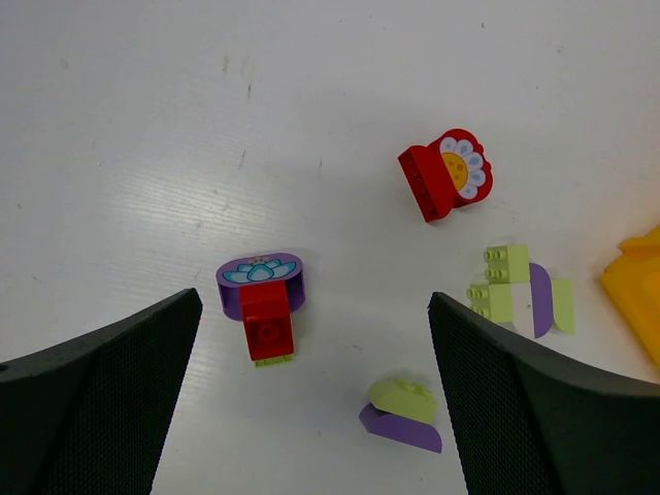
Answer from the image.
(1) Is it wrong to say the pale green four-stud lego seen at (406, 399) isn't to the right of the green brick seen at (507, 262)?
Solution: No.
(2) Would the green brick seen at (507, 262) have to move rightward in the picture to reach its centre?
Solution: No.
